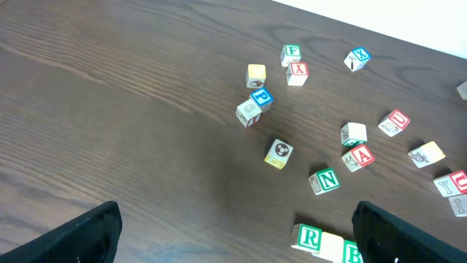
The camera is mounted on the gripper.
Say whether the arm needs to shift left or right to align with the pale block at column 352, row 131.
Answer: Right.
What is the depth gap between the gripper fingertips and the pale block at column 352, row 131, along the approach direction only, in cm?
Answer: 27.4cm.
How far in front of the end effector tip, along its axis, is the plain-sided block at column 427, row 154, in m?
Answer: 0.253m.
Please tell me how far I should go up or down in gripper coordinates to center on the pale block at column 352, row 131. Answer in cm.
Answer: Down: 9.5cm.
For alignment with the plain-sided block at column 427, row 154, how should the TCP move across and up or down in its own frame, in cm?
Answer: Right: 30.9cm / down: 12.7cm.
